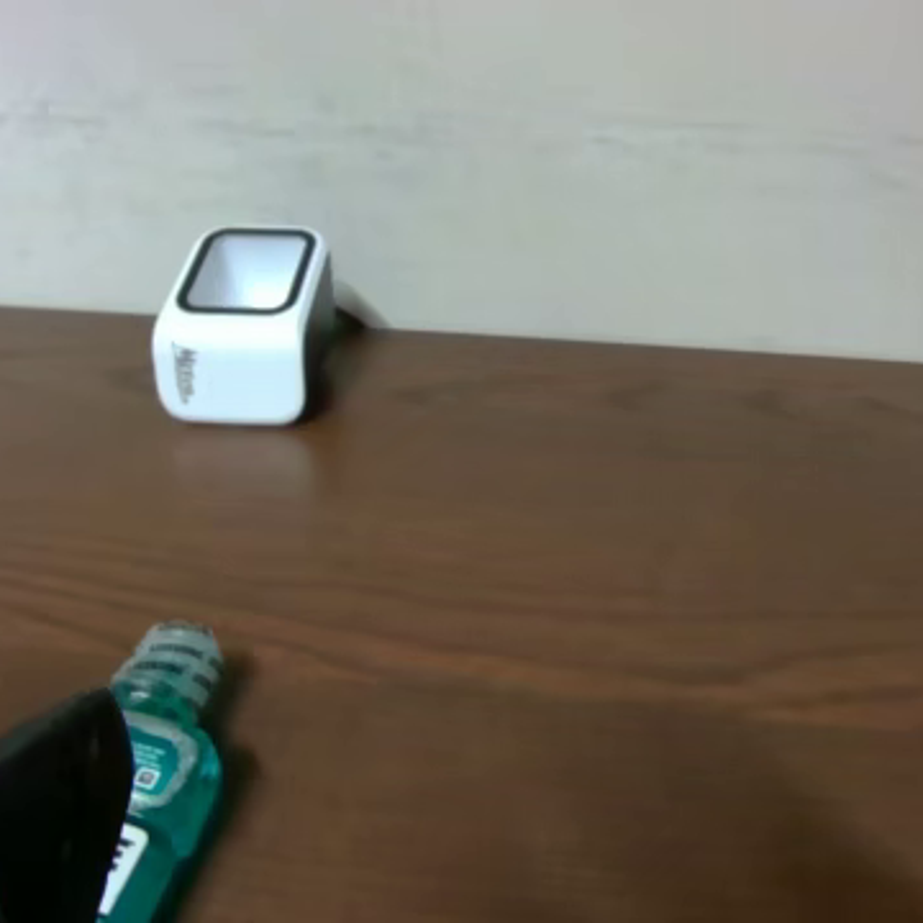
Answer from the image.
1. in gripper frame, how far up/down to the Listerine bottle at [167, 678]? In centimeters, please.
11.5 down
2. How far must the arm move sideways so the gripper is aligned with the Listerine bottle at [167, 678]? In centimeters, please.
12.6 left
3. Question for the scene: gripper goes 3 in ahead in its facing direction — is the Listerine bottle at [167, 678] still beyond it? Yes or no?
yes
